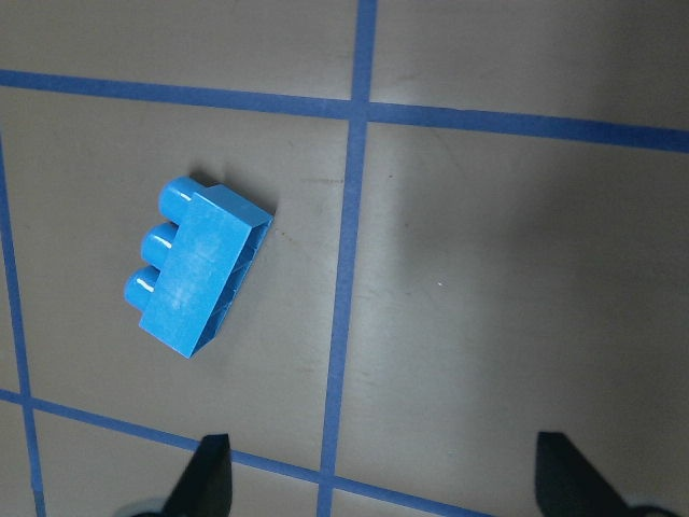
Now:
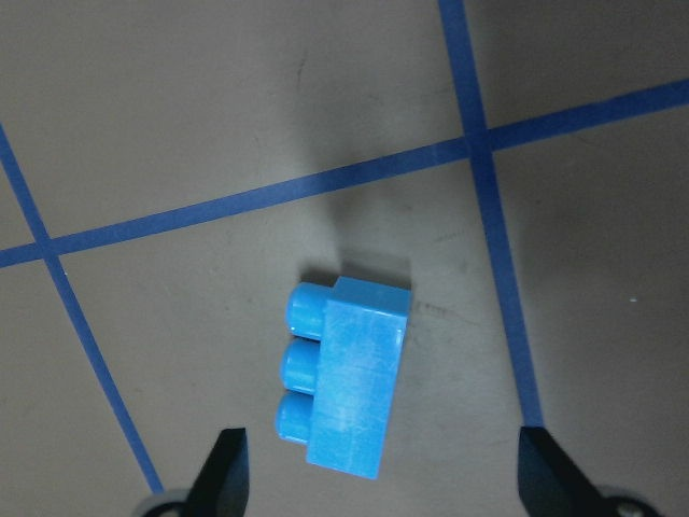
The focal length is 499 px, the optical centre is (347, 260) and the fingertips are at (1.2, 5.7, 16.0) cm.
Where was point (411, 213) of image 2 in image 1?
[291, 150]
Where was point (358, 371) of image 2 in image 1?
[201, 260]
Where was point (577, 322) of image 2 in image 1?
[393, 287]
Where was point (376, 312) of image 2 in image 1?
[228, 214]
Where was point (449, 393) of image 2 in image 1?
[279, 314]
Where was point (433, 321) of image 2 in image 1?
[283, 248]
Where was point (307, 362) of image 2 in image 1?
[164, 241]
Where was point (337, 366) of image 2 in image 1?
[185, 251]
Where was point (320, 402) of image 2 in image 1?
[163, 277]
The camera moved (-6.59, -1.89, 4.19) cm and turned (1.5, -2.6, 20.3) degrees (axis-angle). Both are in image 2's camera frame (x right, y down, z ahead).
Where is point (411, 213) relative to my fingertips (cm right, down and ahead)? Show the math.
Same point in image 1: (291, 150)
Lens distortion: small
Without the rotation = (291, 150) rotated by (-1.5, 2.6, -20.3) degrees = (282, 186)
Parallax in x = 282 - 411 = -129 px
Pixels from centre = 282 - 347 = -65 px
Depth = (focal length · move right - pixels from centre · move ahead) / parallax = (499 · (-6.59) - (-65) · 4.19) / (-129) = (-3288.41 - (-272.35)) / (-129) = -3016.06 / (-129) = 23.4 cm
Right of the camera = (x - centre x) · depth / focal length = (411 - 347) · 23.4 / 499 = 3.0 cm
Down from the camera = (y - centre y) · depth / focal length = (213 - 260) · 23.4 / 499 = -2.2 cm
Offset = (right, down, depth) - fingertips = (3.0, -2.2, 23.4) - (1.2, 5.7, 16.0) = (1.8, -7.9, 7.4) cm
Would closing now pinch that exact spot? no
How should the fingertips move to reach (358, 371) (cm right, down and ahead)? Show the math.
Same point in image 1: (201, 260)
Lens distortion: small
Without the rotation = (201, 260) rotated by (-1.5, 2.6, -20.3) degrees = (236, 319)
Parallax in x = 236 - 358 = -122 px
Pixels from centre = 236 - 347 = -111 px
Depth = (focal length · move right - pixels from centre · move ahead) / parallax = (499 · (-6.59) - (-111) · 4.19) / (-122) = (-3288.41 - (-465.09)) / (-122) = -2823.32 / (-122) = 23.1 cm
Right of the camera = (x - centre x) · depth / focal length = (358 - 347) · 23.1 / 499 = 0.5 cm
Down from the camera = (y - centre y) · depth / focal length = (371 - 260) · 23.1 / 499 = 5.1 cm
Offset = (right, down, depth) - fingertips = (0.5, 5.1, 23.1) - (1.2, 5.7, 16.0) = (-0.7, -0.6, 7.1) cm
Would closing now pinch that exact spot? no
